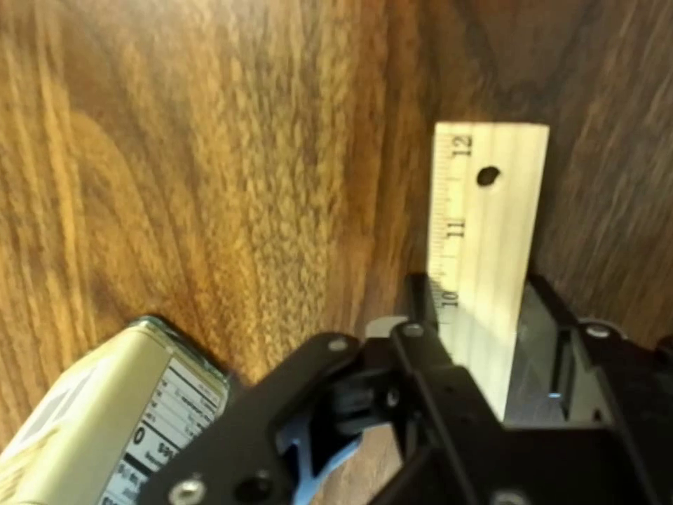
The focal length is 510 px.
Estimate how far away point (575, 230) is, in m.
0.163
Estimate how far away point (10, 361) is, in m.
0.180
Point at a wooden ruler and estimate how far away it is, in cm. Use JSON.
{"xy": [486, 153], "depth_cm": 14.7}
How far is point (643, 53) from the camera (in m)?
0.138
